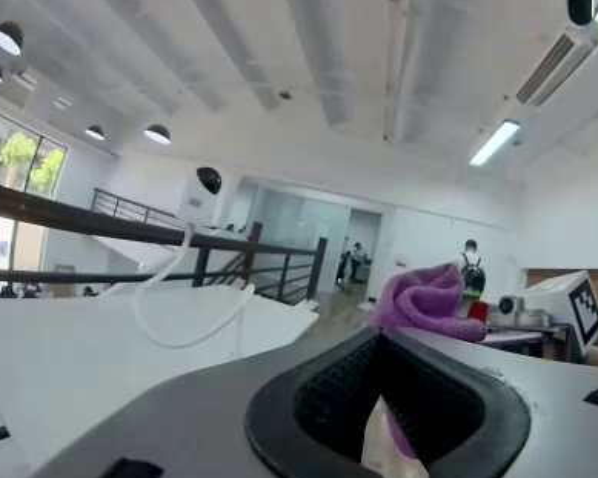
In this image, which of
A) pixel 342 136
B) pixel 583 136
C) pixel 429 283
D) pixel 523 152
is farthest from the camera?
pixel 342 136

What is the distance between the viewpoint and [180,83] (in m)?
4.76

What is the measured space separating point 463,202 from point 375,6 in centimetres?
379.0

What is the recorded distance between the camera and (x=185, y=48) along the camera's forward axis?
149.93 inches

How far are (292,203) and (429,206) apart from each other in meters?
3.76

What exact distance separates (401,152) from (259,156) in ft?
10.90

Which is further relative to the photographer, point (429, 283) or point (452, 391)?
point (429, 283)

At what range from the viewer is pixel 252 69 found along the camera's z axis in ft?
13.48

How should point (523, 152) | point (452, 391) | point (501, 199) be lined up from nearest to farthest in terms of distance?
1. point (452, 391)
2. point (523, 152)
3. point (501, 199)

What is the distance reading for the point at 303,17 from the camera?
238.1 centimetres

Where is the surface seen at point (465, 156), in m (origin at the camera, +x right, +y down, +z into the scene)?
(3.359, -1.733, 3.765)

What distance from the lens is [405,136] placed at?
4113 mm

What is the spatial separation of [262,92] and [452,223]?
4.93 meters

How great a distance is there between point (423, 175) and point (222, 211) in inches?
184.22

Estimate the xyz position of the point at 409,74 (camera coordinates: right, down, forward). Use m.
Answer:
(1.341, -2.219, 2.389)

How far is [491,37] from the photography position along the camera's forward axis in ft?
4.47

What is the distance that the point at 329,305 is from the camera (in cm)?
479.9

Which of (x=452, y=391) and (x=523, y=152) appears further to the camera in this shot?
(x=523, y=152)

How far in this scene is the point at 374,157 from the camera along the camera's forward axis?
15.079ft

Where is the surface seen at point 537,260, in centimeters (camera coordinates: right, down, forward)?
(399.3, 50.8, 262.9)

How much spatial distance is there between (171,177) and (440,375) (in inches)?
279.56

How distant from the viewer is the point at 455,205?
384.6 cm

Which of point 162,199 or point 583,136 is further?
point 162,199
